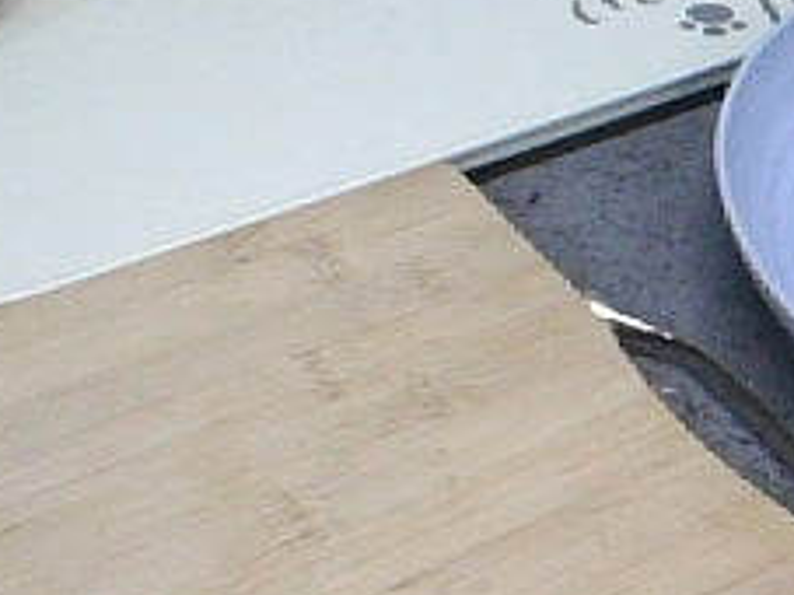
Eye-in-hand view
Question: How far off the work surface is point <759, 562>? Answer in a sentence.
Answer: Its height is 0.6 inches.

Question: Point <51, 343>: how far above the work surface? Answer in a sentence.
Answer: It's 0.7 inches up.

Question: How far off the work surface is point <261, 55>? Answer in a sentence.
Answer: It's 0.0 inches up.

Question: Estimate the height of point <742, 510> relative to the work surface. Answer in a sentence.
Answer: Its height is 0.6 inches.

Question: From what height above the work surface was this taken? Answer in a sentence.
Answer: The camera is at 11.6 inches.

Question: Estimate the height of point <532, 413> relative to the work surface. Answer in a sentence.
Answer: It's 0.6 inches up.

